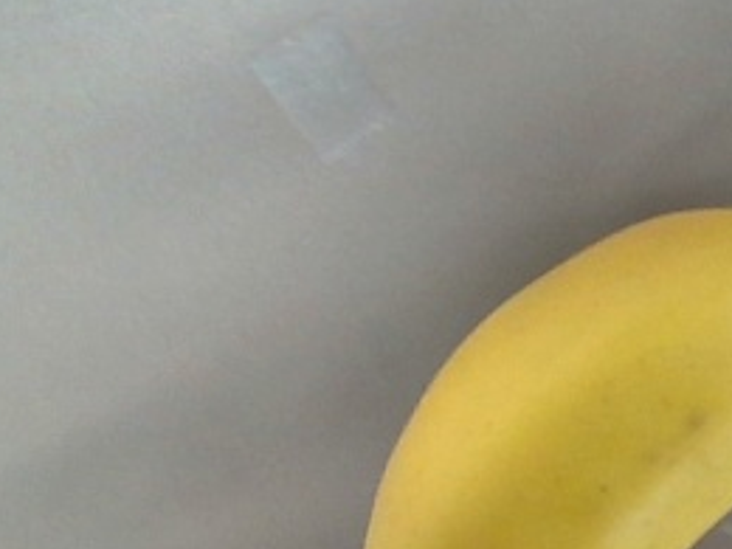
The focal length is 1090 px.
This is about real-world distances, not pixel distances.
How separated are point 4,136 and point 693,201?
0.177 m

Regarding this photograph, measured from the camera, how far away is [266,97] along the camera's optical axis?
285 mm

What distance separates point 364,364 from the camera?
30.5 centimetres

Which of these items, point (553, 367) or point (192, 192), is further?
point (192, 192)

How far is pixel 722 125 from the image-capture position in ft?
0.891

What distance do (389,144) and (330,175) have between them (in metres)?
0.017

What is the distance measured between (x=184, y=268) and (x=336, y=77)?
6.6 centimetres

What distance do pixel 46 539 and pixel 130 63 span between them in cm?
14.5

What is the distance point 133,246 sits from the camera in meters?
0.303

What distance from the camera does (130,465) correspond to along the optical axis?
0.324 meters

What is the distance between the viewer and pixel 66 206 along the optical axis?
0.990ft

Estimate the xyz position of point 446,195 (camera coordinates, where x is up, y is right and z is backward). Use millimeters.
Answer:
(20, 21, -286)

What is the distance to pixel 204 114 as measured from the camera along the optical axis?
11.37 inches

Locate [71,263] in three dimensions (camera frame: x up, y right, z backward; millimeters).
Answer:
(2, -77, -307)

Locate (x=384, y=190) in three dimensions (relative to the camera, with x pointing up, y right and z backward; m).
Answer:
(0.021, 0.006, -0.289)

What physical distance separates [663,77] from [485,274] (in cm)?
6.8

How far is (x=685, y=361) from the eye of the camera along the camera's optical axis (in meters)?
0.128

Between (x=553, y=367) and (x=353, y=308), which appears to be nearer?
(x=553, y=367)

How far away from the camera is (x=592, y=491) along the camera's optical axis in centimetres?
12.8

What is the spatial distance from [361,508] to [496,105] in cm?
12.3

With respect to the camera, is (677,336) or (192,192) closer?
(677,336)
